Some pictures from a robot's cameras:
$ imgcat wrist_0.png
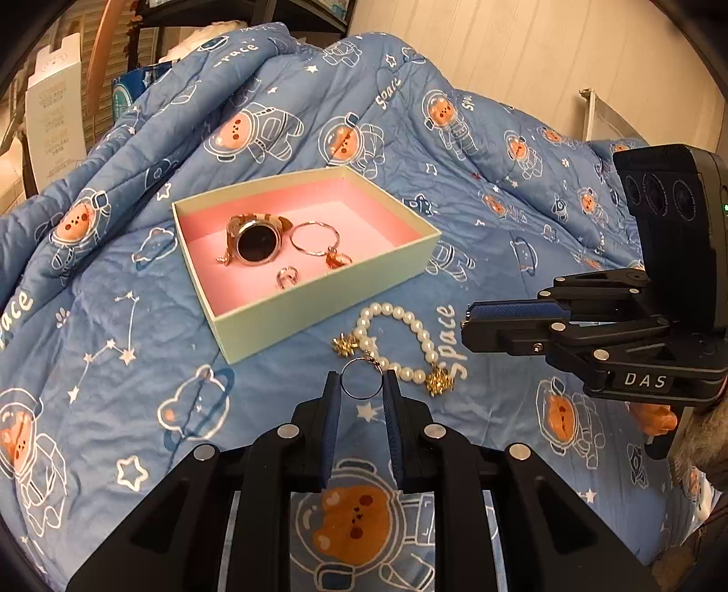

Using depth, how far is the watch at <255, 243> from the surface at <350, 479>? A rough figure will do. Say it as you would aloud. Nineteen centimetres
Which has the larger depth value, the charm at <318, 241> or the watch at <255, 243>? The charm
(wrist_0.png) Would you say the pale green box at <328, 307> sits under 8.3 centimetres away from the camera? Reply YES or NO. NO
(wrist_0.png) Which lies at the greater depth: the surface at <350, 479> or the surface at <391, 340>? The surface at <391, 340>
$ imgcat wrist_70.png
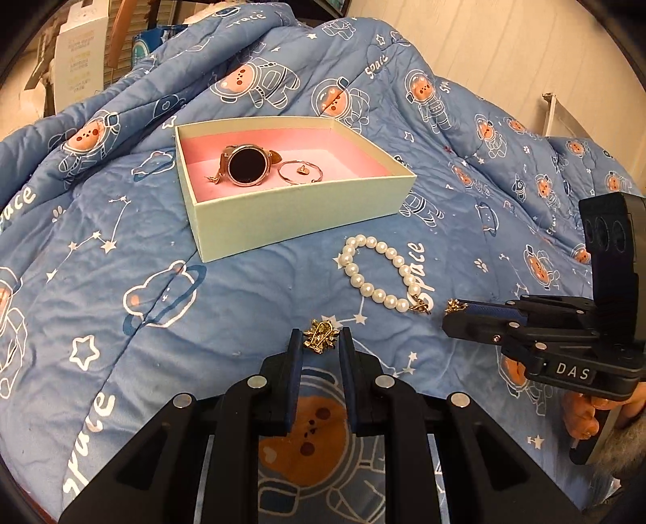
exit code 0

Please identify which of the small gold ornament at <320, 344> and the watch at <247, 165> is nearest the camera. The small gold ornament
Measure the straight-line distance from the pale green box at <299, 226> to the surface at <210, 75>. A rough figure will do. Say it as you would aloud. Thirty centimetres
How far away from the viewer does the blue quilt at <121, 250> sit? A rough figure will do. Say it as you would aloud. Thirteen centimetres
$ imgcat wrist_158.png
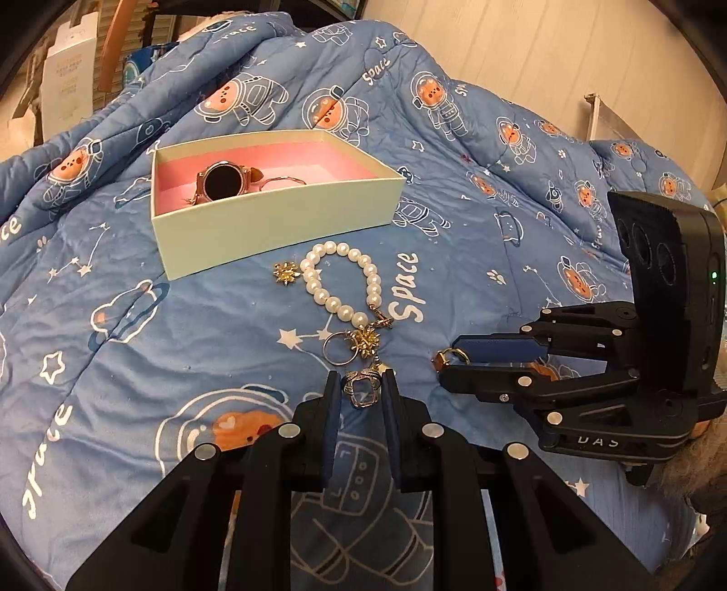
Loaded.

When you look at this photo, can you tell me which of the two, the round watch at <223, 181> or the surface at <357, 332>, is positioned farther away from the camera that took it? The round watch at <223, 181>
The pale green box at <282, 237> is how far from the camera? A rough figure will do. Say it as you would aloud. Nineteen centimetres
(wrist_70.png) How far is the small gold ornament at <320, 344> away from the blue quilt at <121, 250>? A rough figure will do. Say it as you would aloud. Fifteen centimetres
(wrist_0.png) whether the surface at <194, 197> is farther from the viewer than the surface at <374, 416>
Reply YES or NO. YES
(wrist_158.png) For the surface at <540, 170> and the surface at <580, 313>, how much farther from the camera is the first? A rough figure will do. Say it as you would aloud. Twenty-eight centimetres
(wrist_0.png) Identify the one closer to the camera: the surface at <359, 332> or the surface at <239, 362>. The surface at <239, 362>
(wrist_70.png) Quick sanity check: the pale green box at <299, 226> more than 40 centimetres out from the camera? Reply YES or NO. NO
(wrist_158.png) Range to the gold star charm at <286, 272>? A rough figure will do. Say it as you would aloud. Eighteen centimetres
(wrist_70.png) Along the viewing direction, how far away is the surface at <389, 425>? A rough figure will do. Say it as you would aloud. Six centimetres
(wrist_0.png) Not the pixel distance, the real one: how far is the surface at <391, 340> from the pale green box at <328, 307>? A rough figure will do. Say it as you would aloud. Five centimetres
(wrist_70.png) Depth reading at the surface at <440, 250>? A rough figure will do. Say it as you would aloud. Twenty-three centimetres
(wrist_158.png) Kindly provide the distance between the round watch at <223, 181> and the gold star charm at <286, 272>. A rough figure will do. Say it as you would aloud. Eleven centimetres
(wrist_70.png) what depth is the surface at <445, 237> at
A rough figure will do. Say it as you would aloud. Twenty-four centimetres
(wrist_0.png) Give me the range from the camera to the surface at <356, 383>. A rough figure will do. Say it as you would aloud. Eighteen centimetres
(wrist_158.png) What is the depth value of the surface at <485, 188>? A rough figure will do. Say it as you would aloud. Forty-two centimetres
